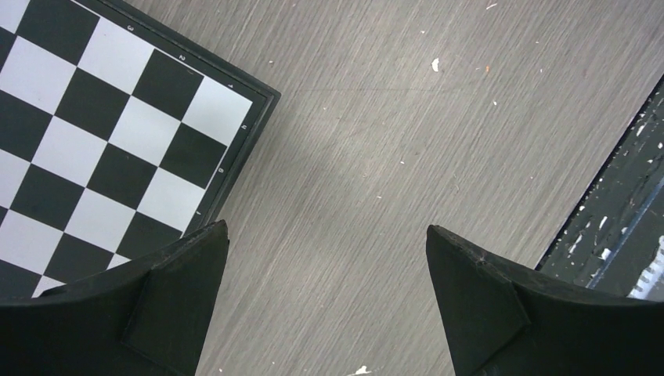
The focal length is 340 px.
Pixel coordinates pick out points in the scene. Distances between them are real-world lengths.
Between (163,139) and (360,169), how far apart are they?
14.9cm

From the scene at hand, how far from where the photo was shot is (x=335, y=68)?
10.34 inches

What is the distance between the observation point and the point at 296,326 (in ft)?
0.976

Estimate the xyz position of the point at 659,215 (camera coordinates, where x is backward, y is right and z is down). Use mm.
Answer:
(-332, 326, 25)

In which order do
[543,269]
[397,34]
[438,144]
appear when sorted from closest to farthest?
1. [397,34]
2. [438,144]
3. [543,269]

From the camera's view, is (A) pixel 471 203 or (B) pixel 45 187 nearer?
(B) pixel 45 187

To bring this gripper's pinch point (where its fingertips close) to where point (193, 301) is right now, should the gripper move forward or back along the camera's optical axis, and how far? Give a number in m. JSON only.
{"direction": "back", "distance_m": 0.038}

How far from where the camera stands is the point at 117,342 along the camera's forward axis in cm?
7.3

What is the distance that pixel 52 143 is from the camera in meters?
0.222

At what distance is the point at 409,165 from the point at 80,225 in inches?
9.89

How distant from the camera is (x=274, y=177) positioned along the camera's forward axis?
0.888 feet

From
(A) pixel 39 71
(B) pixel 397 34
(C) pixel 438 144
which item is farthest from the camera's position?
(C) pixel 438 144

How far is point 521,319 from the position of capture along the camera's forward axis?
0.075 metres

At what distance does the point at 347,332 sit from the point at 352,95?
0.207 metres

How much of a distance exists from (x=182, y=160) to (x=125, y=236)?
69 millimetres

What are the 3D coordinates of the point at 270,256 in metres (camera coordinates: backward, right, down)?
(-0.282, -0.051, 0.055)

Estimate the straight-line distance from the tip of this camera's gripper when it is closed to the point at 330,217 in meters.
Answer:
0.135

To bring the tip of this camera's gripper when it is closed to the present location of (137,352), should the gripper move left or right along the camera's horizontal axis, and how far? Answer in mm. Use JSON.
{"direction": "left", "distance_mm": 44}

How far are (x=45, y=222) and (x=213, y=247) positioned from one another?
0.181 metres

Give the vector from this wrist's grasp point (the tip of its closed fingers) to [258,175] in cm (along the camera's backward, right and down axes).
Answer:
(-11.9, -5.6, -3.0)

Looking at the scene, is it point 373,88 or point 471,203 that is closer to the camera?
point 373,88

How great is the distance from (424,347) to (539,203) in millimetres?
174

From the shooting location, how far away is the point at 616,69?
0.985 feet

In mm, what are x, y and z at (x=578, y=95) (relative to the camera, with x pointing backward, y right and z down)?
(-299, 220, -84)

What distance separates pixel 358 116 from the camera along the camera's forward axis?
0.272m

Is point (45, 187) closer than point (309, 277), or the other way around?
point (45, 187)

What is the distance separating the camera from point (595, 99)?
302mm
